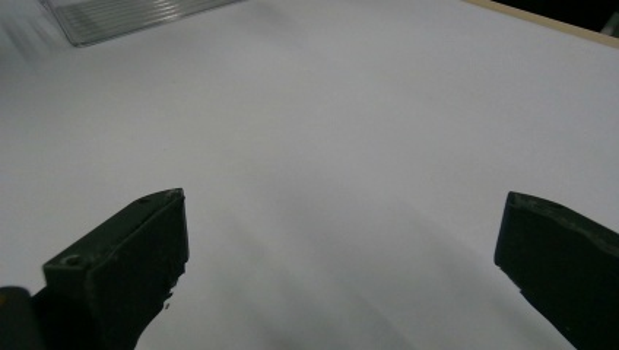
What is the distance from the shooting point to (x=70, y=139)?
19.5 cm

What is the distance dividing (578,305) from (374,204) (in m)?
0.10

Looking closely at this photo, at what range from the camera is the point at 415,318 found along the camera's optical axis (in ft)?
0.42

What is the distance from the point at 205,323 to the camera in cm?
12.5

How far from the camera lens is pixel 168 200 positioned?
0.08m

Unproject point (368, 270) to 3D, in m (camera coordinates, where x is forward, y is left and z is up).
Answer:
(0.141, -0.026, -0.043)

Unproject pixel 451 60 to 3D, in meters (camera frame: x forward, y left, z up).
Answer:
(0.266, -0.120, 0.097)

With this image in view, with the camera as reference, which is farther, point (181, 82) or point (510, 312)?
point (181, 82)

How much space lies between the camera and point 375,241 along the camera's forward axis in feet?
0.49

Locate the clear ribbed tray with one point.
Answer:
(124, 15)

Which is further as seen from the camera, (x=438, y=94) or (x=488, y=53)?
(x=488, y=53)

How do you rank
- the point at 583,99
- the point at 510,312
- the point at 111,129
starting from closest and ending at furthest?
1. the point at 510,312
2. the point at 111,129
3. the point at 583,99

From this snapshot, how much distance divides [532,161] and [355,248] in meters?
0.12

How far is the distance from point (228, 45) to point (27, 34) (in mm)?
188

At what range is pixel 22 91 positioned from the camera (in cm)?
22.9

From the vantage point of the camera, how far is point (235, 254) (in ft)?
0.48

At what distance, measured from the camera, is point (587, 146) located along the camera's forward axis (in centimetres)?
19.6

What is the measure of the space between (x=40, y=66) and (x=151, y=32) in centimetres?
9.2
